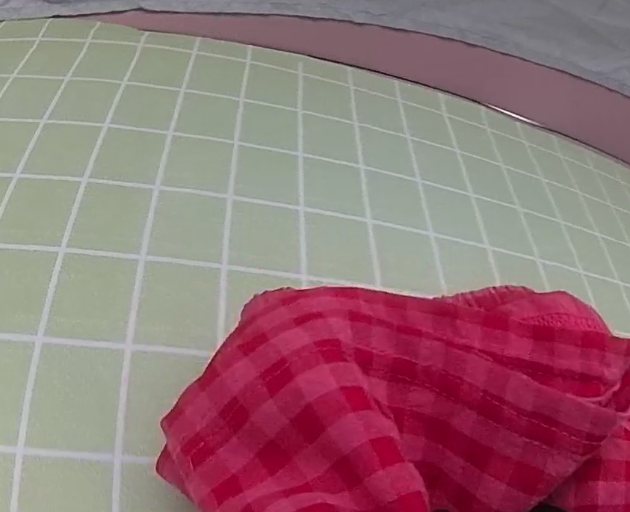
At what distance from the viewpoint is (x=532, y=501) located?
13.2 centimetres

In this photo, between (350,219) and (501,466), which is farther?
(350,219)

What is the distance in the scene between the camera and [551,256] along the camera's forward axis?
1.187 feet

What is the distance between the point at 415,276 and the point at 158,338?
144mm

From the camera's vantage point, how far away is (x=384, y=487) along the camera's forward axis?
4.41 inches

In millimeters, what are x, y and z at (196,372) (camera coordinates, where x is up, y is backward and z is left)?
(-48, -234, 52)

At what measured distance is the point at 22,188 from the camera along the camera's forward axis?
0.905 feet

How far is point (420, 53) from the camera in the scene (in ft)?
1.376

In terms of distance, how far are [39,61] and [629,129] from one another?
0.502 m

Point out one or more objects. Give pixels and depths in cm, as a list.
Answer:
- green gridded sheet [38, 221]: 26.4 cm

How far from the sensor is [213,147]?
33.2cm

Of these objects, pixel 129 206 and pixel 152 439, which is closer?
pixel 152 439

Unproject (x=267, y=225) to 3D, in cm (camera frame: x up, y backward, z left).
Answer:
(1.7, -30.2, 2.6)

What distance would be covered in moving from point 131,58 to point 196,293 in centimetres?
20.9

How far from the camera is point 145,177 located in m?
0.302

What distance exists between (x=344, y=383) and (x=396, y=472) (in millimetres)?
25

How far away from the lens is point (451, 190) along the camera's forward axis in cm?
37.2

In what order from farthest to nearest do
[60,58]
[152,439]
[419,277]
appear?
1. [60,58]
2. [419,277]
3. [152,439]
